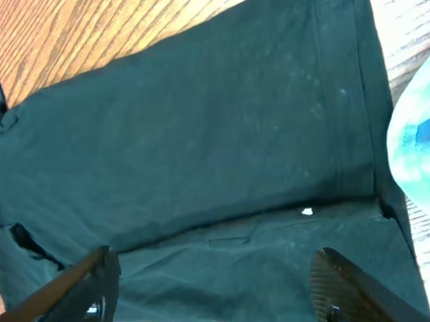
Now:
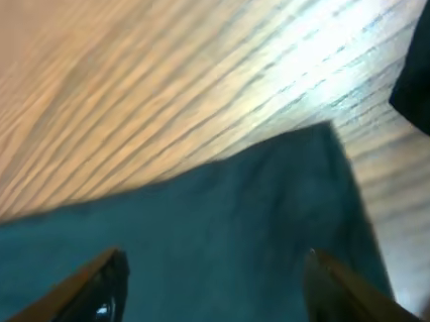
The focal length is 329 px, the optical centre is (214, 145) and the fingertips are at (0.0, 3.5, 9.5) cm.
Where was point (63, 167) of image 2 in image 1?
[105, 33]
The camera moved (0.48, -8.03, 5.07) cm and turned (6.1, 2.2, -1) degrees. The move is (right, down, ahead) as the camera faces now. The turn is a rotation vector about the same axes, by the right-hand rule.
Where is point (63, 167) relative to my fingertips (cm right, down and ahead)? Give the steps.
Same point in image 1: (105, 33)
Lens distortion: small
With the camera's turn undone = (105, 33) rotated by (-6.1, -2.2, 1) degrees = (96, 68)
Shift in y = 68 - 167 = -99 px
Pixels from centre = 68 - 145 = -77 px
Depth = (focal length * move down - pixels from centre * move ahead) / shift = (329 * (-8.03) - (-77) * 5.07) / (-99) = (-2641.87 - (-390.39)) / (-99) = -2251.48 / (-99) = 22.7 cm
Right of the camera = (x - centre x) * depth / focal length = (63 - 214) * 22.7 / 329 = -10.4 cm
Down from the camera = (y - centre y) * depth / focal length = (167 - 145) * 22.7 / 329 = 1.5 cm
From the fingertips = (right, down, depth) - fingertips = (-10.4, 1.5, 22.7) - (0.0, 3.5, 9.5) = (-10.4, -2.0, 13.2) cm
Between the fingers? no
